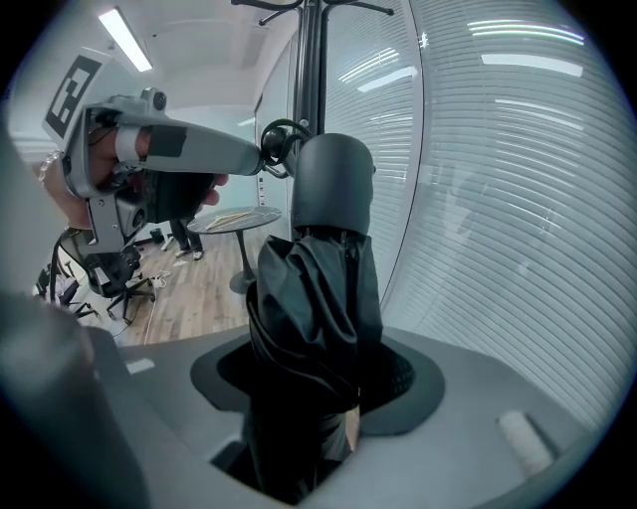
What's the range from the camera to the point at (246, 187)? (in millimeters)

approximately 2714 mm

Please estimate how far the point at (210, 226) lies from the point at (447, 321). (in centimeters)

approximately 137.2 cm

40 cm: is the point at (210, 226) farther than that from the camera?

yes

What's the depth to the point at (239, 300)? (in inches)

approximately 51.6 in

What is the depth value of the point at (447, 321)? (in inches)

approximately 12.3 in

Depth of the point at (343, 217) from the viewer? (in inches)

approximately 3.5 in

